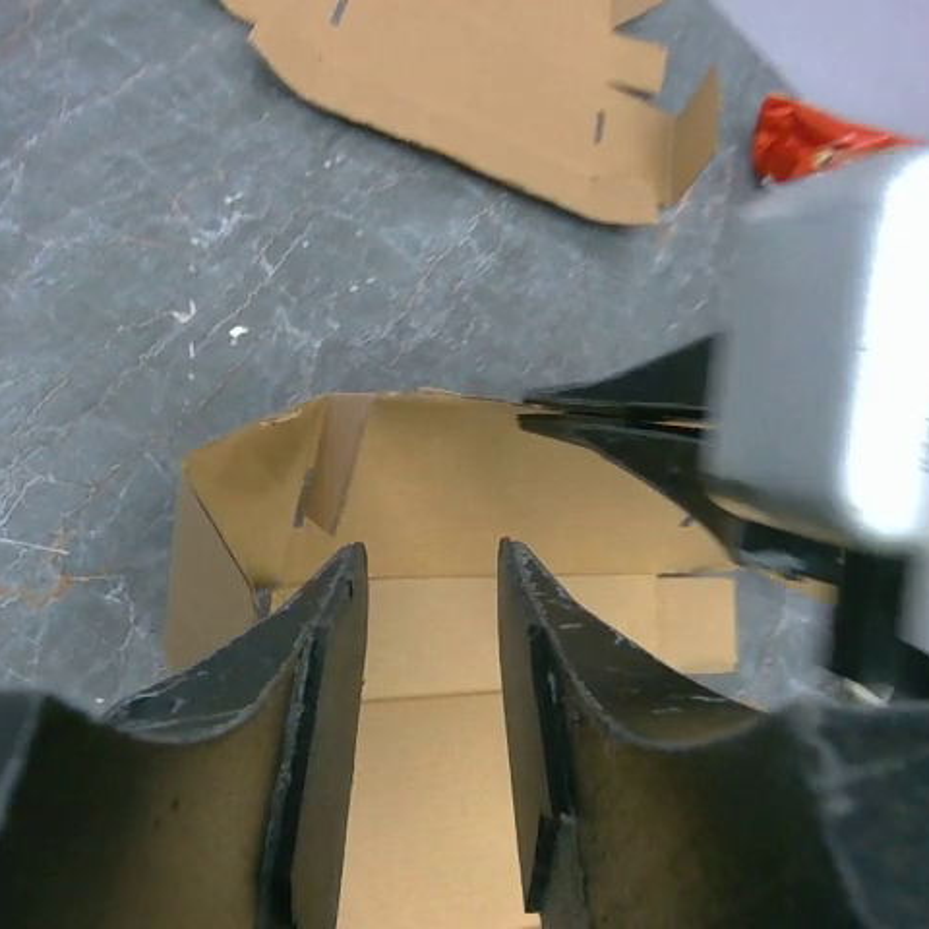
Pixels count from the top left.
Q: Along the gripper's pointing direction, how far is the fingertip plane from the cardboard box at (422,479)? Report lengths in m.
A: 0.085
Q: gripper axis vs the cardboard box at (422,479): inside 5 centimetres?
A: no
